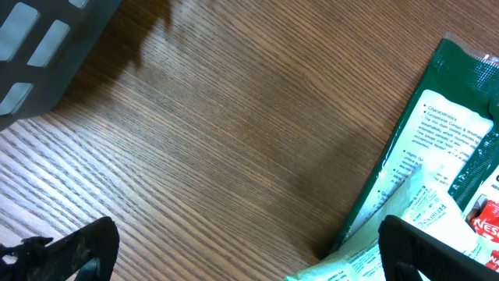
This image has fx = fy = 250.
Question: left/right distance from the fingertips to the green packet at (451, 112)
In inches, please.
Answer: right by 5.5 inches

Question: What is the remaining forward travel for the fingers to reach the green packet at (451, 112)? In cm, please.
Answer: ~9.6 centimetres

